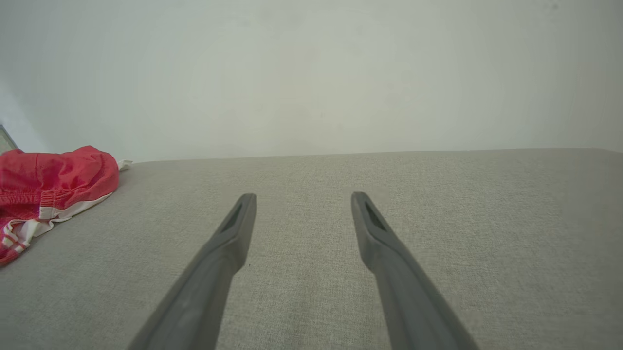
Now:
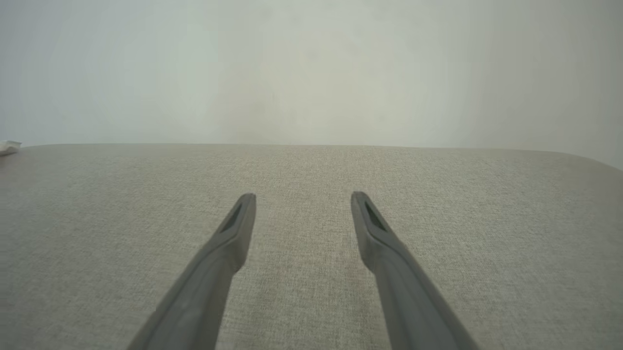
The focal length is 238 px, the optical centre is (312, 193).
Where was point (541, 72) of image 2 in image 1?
[572, 74]
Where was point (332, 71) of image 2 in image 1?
[376, 89]
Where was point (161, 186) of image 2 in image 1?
[261, 190]
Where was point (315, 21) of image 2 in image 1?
[360, 50]
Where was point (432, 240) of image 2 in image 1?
[469, 221]
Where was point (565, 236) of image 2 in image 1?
[579, 216]
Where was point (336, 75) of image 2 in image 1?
[379, 92]
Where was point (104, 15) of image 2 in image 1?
[189, 59]
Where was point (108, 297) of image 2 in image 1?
[256, 257]
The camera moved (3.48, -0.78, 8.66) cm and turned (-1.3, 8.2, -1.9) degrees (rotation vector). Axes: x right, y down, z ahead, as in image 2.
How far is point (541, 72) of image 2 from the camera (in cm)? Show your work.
Same point in image 1: (572, 74)
Lens distortion: too large to triangulate
Depth ≈ 40.9 cm
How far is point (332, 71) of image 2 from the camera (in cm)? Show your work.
Same point in image 1: (376, 89)
Lens distortion: small
Corrected for the turn = (376, 89) rotated by (1.3, -8.2, 1.9) degrees = (344, 87)
Shift in y = 87 - 71 = 16 px
Pixels from centre = 87 - 193 = -106 px
Depth = (focal length · move down - pixels from centre · move ahead) / shift = (238 · (-0.78) - (-106) · 8.66) / 16 = (-185.64 - (-917.96)) / 16 = 732.32 / 16 = 45.8 cm
